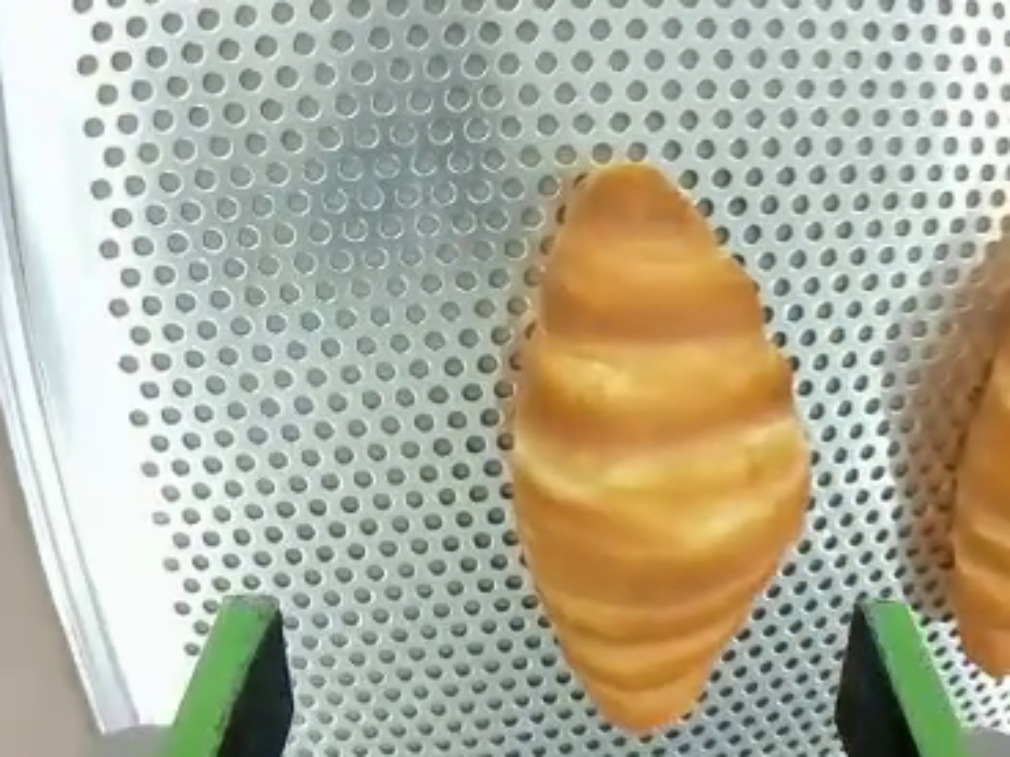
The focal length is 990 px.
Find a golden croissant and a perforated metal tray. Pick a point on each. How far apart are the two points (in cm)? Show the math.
Golden croissant: at (660, 453), depth ~ 20.0 cm
Perforated metal tray: at (286, 72), depth ~ 20.4 cm
Offset in the image plane ~ 11.3 cm
Depth offset = 20.4 - 20.0 = 0.4 cm
Total distance = sqrt(offset in the image plane**2 + depth offset**2) = sqrt(11.3**2 + 0.4**2) = 11.3 cm
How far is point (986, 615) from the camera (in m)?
0.256
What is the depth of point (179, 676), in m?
0.250
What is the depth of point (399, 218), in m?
0.219
